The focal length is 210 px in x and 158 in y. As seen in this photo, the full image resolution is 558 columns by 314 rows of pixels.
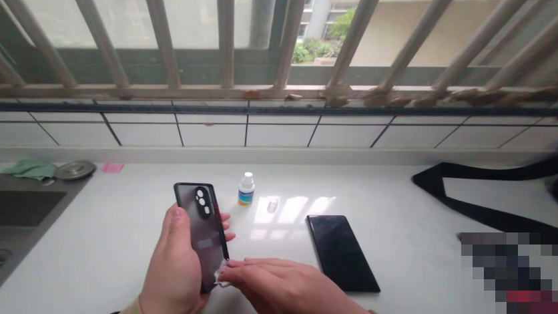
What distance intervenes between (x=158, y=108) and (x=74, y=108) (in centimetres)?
16.9

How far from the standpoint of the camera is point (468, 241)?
416 mm

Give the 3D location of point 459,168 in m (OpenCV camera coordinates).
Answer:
(0.414, 0.046, 0.618)

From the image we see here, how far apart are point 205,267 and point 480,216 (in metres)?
0.535

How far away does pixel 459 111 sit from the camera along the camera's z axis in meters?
0.540

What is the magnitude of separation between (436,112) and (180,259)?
0.584 meters

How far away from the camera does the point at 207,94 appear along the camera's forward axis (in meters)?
0.417

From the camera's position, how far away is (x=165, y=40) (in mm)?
352

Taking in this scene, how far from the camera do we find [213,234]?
10.24 inches

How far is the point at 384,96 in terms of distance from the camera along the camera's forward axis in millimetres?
483

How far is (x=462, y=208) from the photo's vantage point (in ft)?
1.651

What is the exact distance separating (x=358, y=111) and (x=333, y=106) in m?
0.056

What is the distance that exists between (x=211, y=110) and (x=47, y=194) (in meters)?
0.438

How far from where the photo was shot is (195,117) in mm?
440

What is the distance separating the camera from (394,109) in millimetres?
508

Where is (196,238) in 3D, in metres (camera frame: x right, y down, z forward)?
(-0.098, 0.130, 0.228)

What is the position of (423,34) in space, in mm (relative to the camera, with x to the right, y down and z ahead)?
(209, -242, 429)
